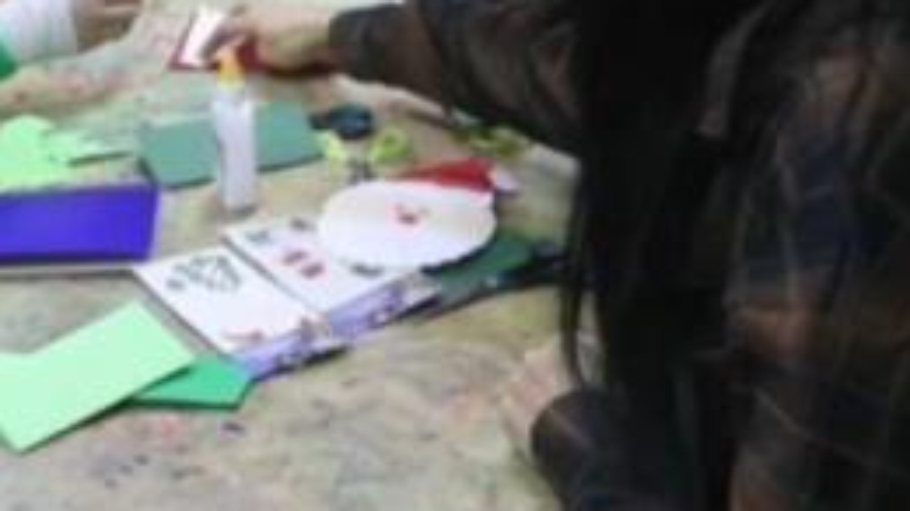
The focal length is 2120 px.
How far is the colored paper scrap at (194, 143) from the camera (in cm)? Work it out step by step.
Edge pixels: (137, 157), (313, 129)
Real size: about 16.0 cm
Size in pixels = sqrt((313 - 137)^2 + (157 - 129)^2) = 178 px
Distance = focal length * real size / size in pixels = 2120 * 16.0 / 178 = 190.6 cm
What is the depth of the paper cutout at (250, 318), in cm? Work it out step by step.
Edge pixels: (135, 271), (340, 347)
Real size: about 16.7 cm
Size in pixels = sqrt((340 - 135)^2 + (347 - 271)^2) = 219 px
Distance = focal length * real size / size in pixels = 2120 * 16.7 / 219 = 161.7 cm
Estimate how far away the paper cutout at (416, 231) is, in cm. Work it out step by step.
Edge pixels: (313, 225), (497, 225)
Real size: about 15.1 cm
Size in pixels = 497 - 313 = 184 px
Distance = focal length * real size / size in pixels = 2120 * 15.1 / 184 = 174.0 cm
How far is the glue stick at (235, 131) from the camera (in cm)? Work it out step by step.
Edge pixels: (230, 47), (238, 215)
Real size: about 14.3 cm
Size in pixels = sqrt((238 - 230)^2 + (215 - 47)^2) = 168 px
Distance = focal length * real size / size in pixels = 2120 * 14.3 / 168 = 180.5 cm
